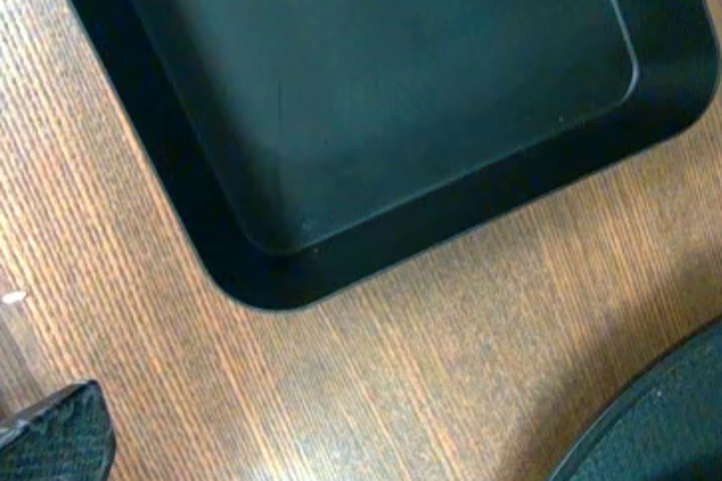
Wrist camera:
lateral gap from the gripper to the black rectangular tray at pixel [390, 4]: Left: 1.5 centimetres.
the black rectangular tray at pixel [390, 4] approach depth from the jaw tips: 17.5 centimetres.
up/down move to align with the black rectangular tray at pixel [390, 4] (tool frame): Up: 2.7 centimetres.
